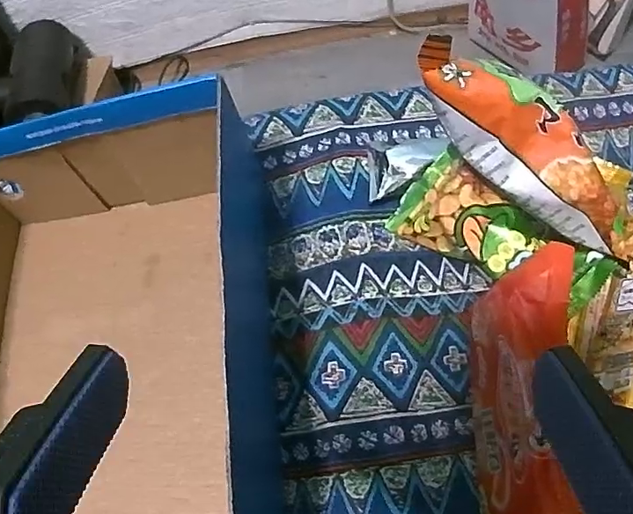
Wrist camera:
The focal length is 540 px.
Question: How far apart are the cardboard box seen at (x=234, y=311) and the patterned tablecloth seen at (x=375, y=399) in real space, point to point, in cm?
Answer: Just about 10.0 centimetres.

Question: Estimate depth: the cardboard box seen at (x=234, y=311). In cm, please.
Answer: It's roughly 24.6 centimetres from the lens.

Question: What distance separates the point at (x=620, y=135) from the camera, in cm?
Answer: 36.1 centimetres from the camera.

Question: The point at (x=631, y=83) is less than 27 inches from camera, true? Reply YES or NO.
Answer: YES.

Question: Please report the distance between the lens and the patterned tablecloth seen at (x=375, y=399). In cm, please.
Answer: 29.3 centimetres, roughly.

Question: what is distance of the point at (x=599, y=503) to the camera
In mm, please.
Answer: Maybe 75 millimetres.

